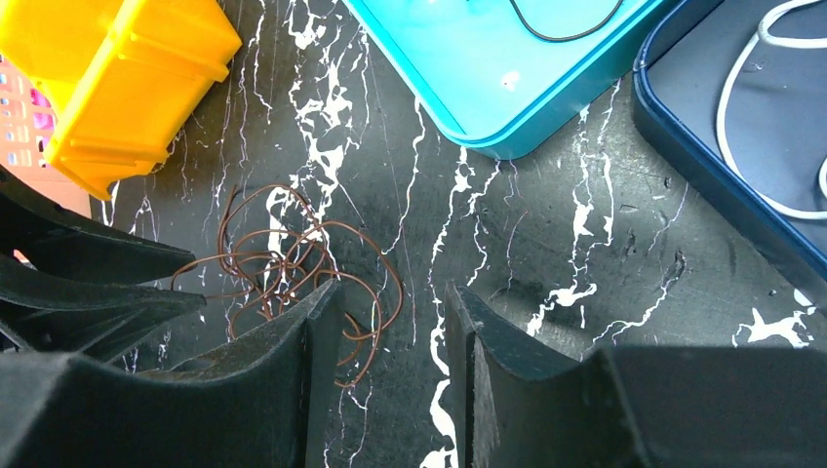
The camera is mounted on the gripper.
lateral delta fingertips to the navy tray at [776, 114]
[A] left by 16 centimeters [B] right by 16 centimeters
B
Left or right: which way must the jaws travel to line up with the shallow teal plastic tray at [500, 83]?
[A] right [B] left
A
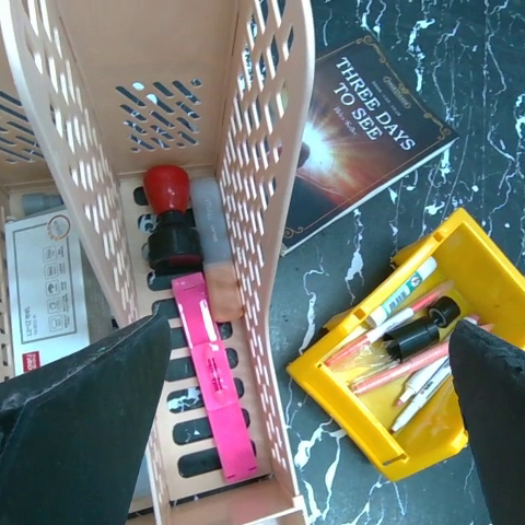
lateral delta fingertips to the yellow bin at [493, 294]
[A] left by 15 centimeters [B] right by 15 centimeters
B
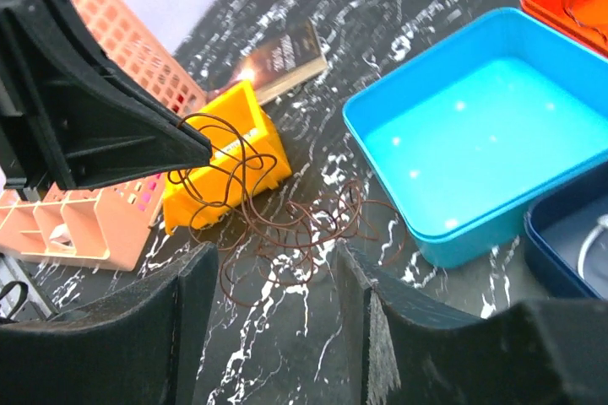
lateral delta fingertips to the yellow bin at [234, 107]
[A] left by 6 centimeters [B] right by 6 centimeters
A
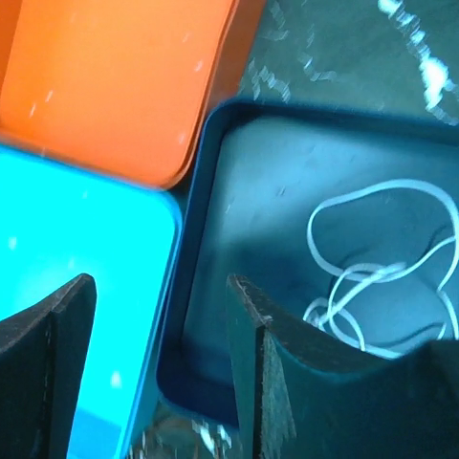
lateral delta fingertips to the dark blue tray at [365, 148]
[A] left by 12 centimeters [B] right by 12 centimeters
B
